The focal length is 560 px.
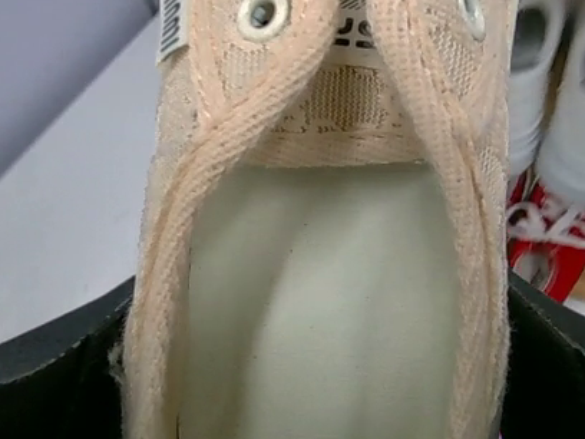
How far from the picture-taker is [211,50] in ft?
0.293

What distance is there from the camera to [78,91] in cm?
89.0

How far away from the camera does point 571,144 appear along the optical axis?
0.317 metres

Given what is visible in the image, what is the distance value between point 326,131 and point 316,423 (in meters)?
0.054

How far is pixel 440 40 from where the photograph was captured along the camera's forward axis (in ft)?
0.270

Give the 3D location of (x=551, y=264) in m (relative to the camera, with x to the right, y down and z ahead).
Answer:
(0.248, 0.044, 0.520)

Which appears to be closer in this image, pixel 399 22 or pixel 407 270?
pixel 399 22

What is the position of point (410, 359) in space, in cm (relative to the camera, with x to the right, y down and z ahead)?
(2.2, 2.5, 10.2)

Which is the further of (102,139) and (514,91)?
(102,139)

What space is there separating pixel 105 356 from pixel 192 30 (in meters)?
0.055

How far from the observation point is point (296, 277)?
10.9 cm

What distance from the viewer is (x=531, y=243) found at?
53.2 centimetres

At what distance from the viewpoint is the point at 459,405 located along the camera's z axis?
0.284 ft

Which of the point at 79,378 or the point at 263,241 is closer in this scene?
the point at 79,378

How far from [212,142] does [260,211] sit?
30 millimetres

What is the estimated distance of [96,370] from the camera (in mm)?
90

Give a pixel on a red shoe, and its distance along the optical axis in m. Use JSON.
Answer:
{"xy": [552, 235], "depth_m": 0.531}

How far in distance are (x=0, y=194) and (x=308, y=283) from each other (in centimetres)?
77.5
